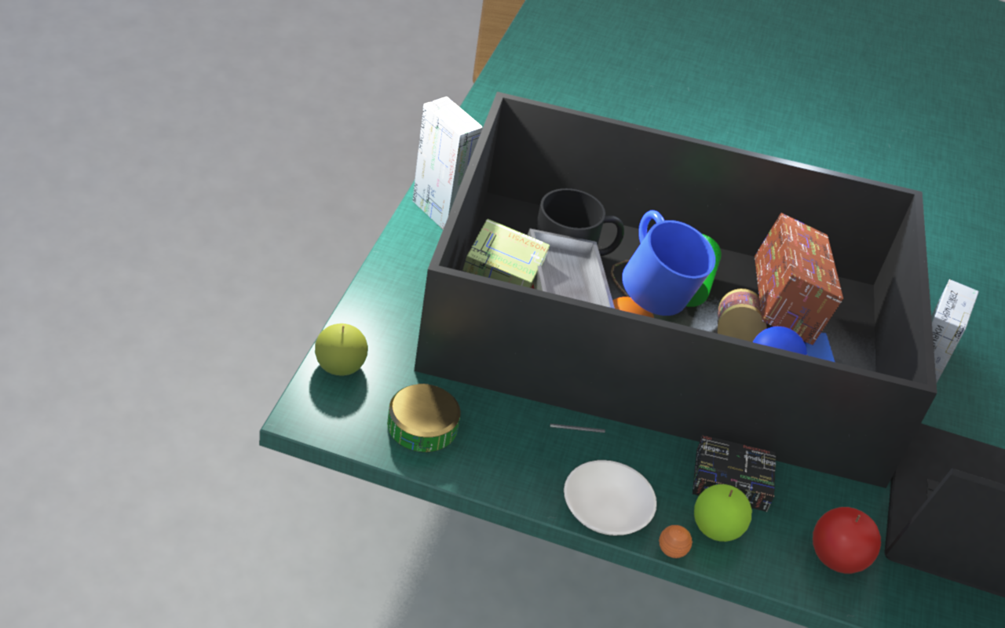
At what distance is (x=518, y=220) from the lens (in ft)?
6.09

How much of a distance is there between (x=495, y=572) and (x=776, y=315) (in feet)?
2.94

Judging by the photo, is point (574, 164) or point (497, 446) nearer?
point (497, 446)

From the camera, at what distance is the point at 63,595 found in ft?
6.92

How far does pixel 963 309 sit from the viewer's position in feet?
5.18

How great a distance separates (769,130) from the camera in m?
2.13

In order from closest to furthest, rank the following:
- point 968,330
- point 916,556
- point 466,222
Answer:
point 916,556 < point 466,222 < point 968,330

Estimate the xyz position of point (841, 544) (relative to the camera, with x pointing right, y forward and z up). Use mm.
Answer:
(377, 1427, -256)

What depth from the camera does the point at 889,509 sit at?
154.3 cm

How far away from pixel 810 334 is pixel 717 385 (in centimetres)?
14.8

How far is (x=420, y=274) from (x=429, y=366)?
7.47 inches

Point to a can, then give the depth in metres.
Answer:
[423, 418], 1.505 metres

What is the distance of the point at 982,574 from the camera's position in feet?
4.75

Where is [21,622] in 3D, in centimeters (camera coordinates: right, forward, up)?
(-77.2, 206.0, -49.6)

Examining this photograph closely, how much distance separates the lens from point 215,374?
98.89 inches

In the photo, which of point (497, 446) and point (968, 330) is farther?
point (968, 330)

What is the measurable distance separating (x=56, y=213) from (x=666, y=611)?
1.55 metres

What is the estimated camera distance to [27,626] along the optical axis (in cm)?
205.8
